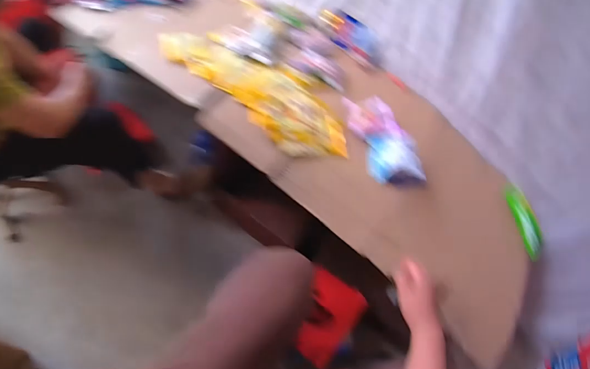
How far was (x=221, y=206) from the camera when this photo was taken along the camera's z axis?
3.533ft

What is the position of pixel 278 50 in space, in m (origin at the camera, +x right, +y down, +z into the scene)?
(-0.035, -0.391, 0.953)

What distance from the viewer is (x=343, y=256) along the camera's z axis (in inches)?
41.59

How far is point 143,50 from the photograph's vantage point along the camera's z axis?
0.853 meters

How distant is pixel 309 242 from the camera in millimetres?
1065

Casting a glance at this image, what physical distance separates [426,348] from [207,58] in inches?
33.94

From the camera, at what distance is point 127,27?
0.896 metres

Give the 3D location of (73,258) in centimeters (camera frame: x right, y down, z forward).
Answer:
(-68.0, 25.1, 88.6)

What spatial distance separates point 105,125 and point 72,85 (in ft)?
0.489

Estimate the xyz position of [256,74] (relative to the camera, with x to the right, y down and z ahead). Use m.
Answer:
(-0.096, -0.297, 0.882)

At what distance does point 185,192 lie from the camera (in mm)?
1052

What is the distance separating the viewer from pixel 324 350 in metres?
0.867

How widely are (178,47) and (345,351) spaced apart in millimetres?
988

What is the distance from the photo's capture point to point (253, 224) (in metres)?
1.073

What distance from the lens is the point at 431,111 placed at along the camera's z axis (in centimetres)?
105.8

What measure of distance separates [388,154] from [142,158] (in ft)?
2.229
